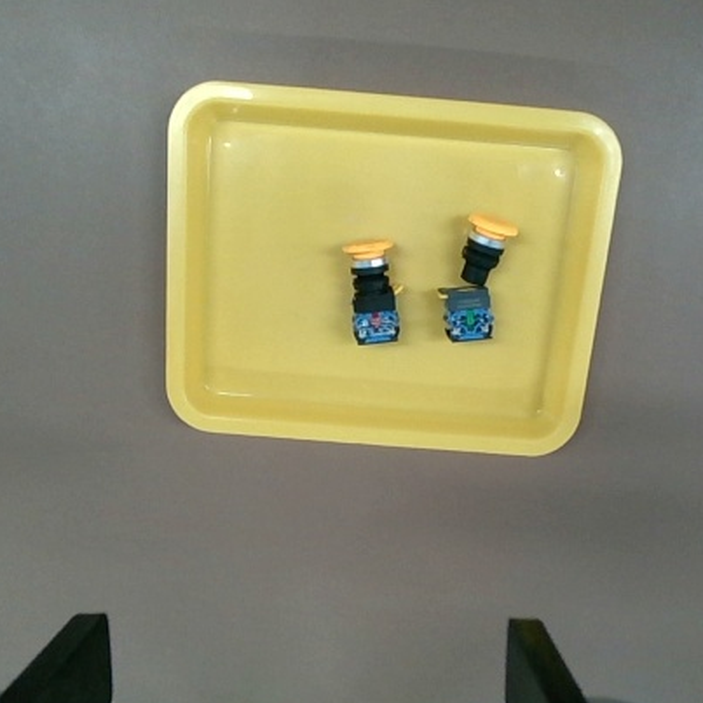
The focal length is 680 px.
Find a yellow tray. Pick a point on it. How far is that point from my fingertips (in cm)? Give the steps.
Where the fingertips would meet: at (315, 635), depth: about 16.4 cm
Yellow tray: at (283, 173), depth: about 52.1 cm
Ahead = object depth - fingertip depth = 52.1 - 16.4 = 35.7 cm
Right of the fingertips: about -4.9 cm
Down from the fingertips: about -22.7 cm
Distance = sqrt(ahead^2 + right^2 + down^2) = sqrt(35.7^2 + (-4.9)^2 + (-22.7)^2) = 42.6 cm
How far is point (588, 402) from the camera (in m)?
0.56
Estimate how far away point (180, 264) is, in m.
0.51
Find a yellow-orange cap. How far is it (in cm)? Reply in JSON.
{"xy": [489, 225], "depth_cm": 50.1}
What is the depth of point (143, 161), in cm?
52.0
